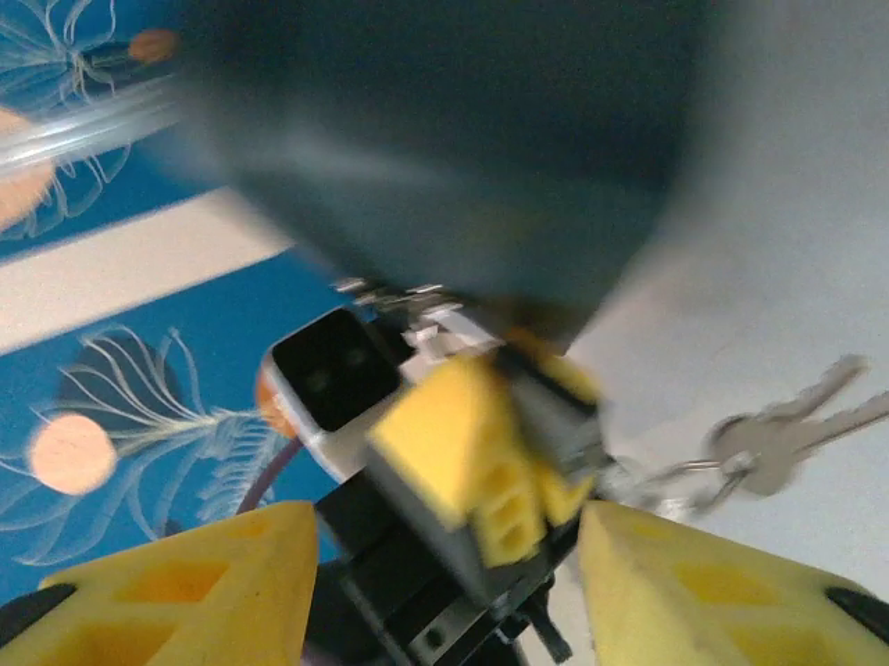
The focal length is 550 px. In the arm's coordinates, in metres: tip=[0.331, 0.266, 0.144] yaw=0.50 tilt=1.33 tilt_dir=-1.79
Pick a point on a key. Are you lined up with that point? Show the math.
Key: pixel (778, 444)
Where the gripper would land, going straight down: right of the image
Gap right in the image: about 0.023 m, after correcting for the viewing angle (in raw pixels, the point is left of the landing spot)
Gap up in the image: about -0.120 m
Image right, in the arm's axes = (cos(yaw), sin(yaw)) = (cos(0.50), sin(0.50)) = (0.878, 0.479)
Image up, in the arm's axes = (-sin(yaw), cos(yaw)) = (-0.479, 0.878)
Move = gap right * image right + gap up * image up = 0.023 * (0.878, 0.479) + (-0.120) * (-0.479, 0.878) = (0.078, -0.094) m
New position = tip + move = (0.331, 0.266) + (0.078, -0.094) = (0.409, 0.172) m
Length of the move = sqrt(0.078^2 + (-0.094)^2) = 0.122 m
Lined up (within 0.02 m)? 0.122 >= 0.02, so no
